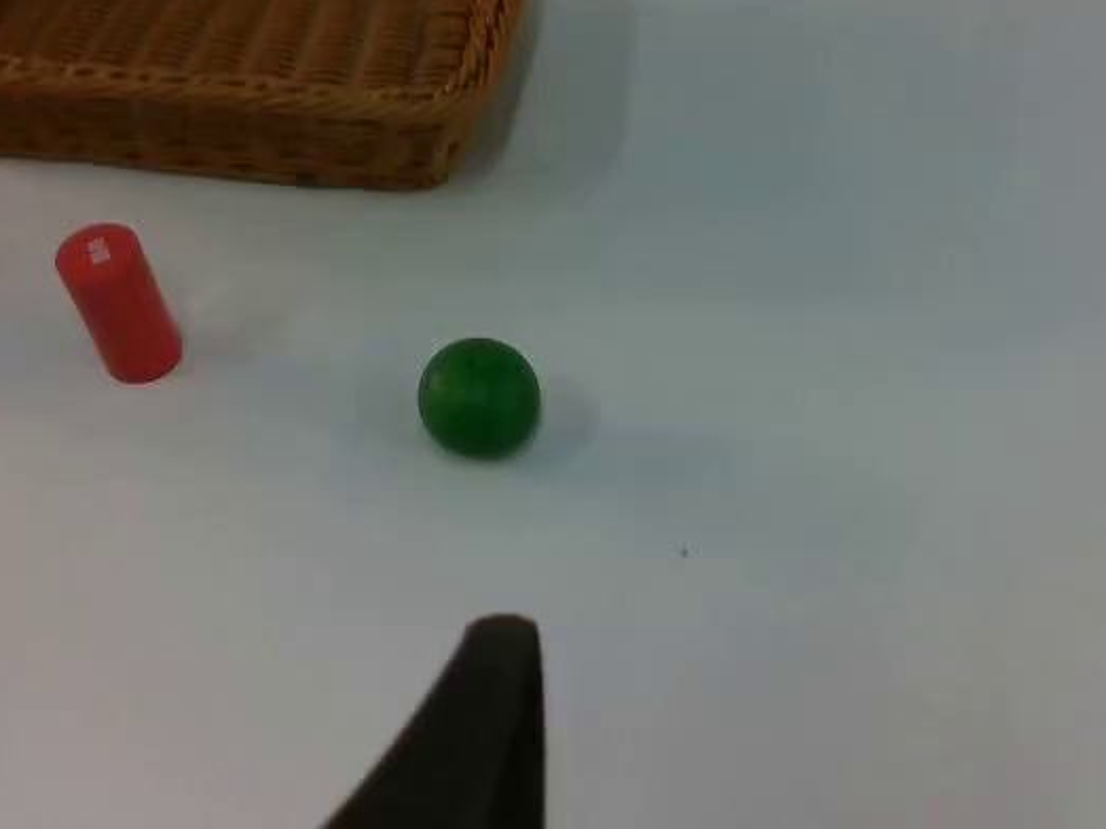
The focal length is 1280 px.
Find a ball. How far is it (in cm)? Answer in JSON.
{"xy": [478, 400], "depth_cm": 44.7}
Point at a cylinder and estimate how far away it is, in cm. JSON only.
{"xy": [121, 307], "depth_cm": 46.5}
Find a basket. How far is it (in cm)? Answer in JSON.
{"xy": [223, 5], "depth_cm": 65.3}
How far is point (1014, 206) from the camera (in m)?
0.559
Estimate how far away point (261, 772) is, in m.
0.400
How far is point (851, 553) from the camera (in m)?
0.449
